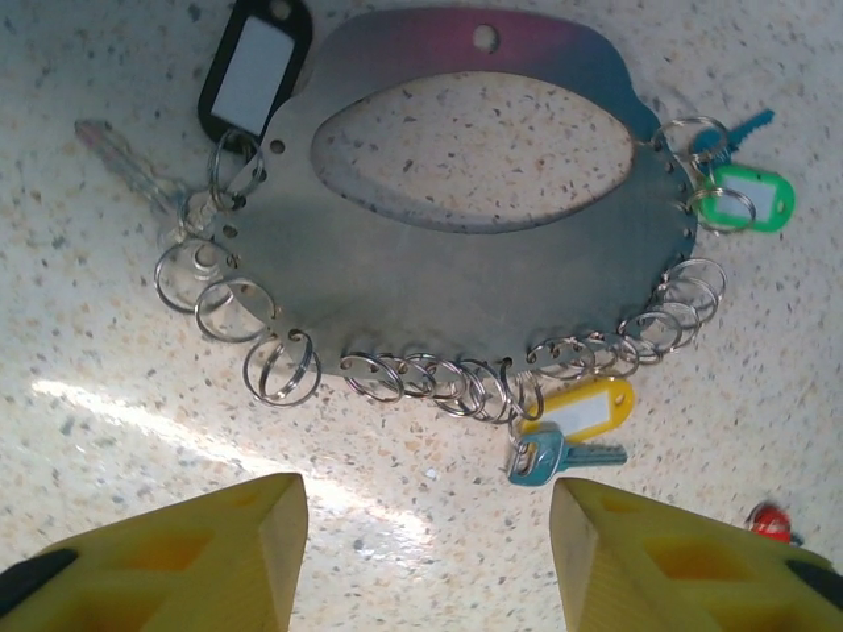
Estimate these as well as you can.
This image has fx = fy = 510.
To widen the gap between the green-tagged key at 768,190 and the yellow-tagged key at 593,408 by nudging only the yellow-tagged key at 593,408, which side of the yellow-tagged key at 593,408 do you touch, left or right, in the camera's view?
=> right
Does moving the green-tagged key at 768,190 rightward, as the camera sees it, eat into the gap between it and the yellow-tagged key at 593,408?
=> no
